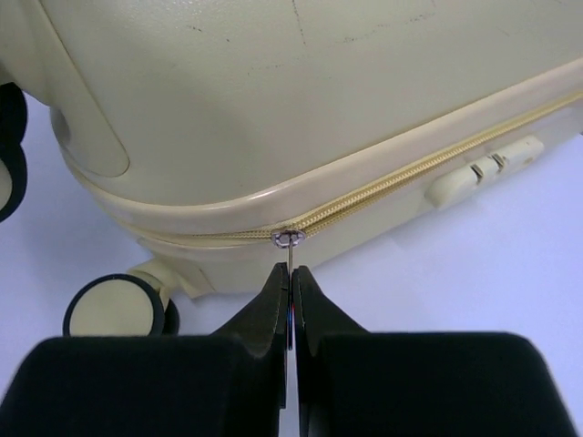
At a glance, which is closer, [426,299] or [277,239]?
[277,239]

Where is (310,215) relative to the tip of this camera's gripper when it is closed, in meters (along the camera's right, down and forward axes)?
(0.008, -0.025, 0.008)

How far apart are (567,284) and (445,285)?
0.289 ft

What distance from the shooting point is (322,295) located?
10.8 cm

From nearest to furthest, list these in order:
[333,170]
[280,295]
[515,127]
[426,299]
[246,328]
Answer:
[246,328], [280,295], [333,170], [515,127], [426,299]

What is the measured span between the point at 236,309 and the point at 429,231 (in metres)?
0.161

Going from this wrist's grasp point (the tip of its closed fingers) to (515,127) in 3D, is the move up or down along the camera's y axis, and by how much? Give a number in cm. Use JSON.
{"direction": "up", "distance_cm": 7.4}

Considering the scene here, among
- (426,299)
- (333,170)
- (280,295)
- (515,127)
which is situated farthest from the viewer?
(426,299)

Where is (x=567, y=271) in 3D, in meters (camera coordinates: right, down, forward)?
(0.199, 0.036, 0.262)

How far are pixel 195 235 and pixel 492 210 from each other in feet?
0.811

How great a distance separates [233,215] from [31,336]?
0.206 m

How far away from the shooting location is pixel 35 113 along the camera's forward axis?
1.245 ft

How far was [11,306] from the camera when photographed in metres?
0.260

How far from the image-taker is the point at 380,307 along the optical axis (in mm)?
251

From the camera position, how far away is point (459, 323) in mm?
242

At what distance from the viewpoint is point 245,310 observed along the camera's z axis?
0.097m

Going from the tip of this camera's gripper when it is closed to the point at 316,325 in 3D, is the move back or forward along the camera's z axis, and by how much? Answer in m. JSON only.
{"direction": "back", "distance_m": 0.064}

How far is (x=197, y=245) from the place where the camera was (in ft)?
0.535

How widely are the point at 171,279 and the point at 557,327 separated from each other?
0.847ft

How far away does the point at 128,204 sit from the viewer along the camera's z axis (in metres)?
0.150

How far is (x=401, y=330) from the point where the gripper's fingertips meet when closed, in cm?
12.8

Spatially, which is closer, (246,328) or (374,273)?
(246,328)

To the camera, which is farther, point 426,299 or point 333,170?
point 426,299

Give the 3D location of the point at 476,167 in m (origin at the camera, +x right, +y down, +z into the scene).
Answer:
(0.101, -0.031, 0.201)

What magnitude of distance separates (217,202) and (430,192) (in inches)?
4.85

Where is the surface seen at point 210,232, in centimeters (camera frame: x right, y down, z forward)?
(-3.7, 0.4, 15.4)

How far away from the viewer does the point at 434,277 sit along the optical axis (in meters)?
0.262
